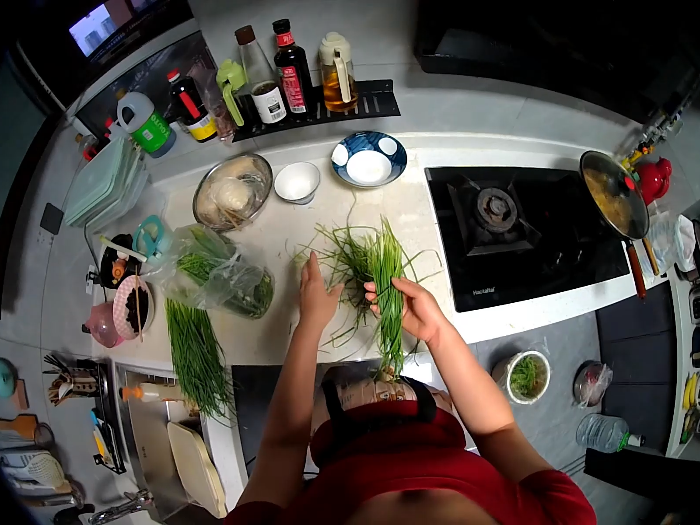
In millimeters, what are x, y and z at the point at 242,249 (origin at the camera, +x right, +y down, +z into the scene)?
(-223, -28, 527)

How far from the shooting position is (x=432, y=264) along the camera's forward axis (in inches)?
26.32

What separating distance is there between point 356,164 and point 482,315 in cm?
57.4

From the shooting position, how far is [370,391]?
1.584ft

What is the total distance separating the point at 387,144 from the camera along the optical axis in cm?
71.6

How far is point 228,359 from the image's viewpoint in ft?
2.094

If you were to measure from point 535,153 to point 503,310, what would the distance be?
1.782 ft

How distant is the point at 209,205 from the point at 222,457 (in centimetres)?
74.7

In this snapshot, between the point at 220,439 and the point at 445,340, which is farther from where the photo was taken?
the point at 220,439

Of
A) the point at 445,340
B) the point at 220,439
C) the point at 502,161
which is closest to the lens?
the point at 445,340

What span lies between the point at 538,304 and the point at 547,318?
0.050 m

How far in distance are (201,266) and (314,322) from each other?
0.397 metres

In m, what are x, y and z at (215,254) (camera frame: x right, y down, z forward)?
(-0.337, -0.021, 0.618)

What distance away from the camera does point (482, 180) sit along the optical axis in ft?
2.419

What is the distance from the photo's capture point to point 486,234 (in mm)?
665

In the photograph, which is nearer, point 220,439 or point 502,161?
point 220,439

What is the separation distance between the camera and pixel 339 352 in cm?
61.5

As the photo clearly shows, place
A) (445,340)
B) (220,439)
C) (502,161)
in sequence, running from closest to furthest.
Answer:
(445,340), (220,439), (502,161)

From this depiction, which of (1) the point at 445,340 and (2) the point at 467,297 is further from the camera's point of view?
(2) the point at 467,297

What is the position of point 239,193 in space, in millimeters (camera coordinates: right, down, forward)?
(-329, -204, 736)

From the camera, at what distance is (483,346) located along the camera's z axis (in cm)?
130.5

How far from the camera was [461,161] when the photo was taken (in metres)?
0.752

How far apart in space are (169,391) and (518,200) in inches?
48.72
